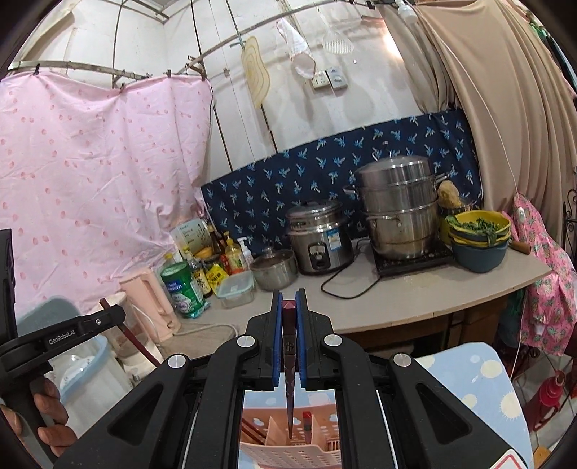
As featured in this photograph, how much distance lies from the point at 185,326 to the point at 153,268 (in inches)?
12.54

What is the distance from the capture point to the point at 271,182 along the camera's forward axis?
1077 millimetres

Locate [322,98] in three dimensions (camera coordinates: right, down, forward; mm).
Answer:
(166, -742, 976)

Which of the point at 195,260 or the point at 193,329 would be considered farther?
the point at 195,260

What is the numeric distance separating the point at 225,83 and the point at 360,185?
102.9 cm

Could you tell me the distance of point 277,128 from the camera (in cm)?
108.3

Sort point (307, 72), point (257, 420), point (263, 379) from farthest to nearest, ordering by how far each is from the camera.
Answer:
1. point (307, 72)
2. point (257, 420)
3. point (263, 379)

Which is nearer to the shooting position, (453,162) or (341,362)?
(341,362)

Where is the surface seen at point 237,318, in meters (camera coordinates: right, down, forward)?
(-0.183, 0.261, 0.729)

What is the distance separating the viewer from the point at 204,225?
47.77 inches

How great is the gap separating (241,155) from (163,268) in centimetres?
73.2

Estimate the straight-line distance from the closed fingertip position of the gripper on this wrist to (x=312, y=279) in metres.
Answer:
0.743

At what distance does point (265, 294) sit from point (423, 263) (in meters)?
0.587

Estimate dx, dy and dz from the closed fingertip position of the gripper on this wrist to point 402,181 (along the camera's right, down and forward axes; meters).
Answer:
(0.327, -0.215, 0.450)

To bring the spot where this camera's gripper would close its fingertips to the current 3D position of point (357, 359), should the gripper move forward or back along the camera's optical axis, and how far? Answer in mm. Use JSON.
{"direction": "back", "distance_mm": 65}

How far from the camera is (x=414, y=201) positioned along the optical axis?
0.593 meters

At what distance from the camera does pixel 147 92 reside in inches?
29.54

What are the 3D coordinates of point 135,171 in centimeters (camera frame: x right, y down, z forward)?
(-68.7, -31.6, 78.3)

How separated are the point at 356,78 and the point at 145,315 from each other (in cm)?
138.2

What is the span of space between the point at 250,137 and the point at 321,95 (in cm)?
45.0

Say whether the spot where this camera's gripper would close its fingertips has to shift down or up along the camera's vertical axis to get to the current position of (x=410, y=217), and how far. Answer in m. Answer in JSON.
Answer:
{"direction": "up", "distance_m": 0.113}

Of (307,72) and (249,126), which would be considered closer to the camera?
(307,72)

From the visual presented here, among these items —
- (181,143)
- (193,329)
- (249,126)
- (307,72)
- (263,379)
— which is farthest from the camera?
(249,126)

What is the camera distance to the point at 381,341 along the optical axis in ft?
2.121

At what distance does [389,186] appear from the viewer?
1.983 ft

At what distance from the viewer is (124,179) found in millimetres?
707

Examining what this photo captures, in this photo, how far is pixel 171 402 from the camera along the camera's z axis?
0.043 meters
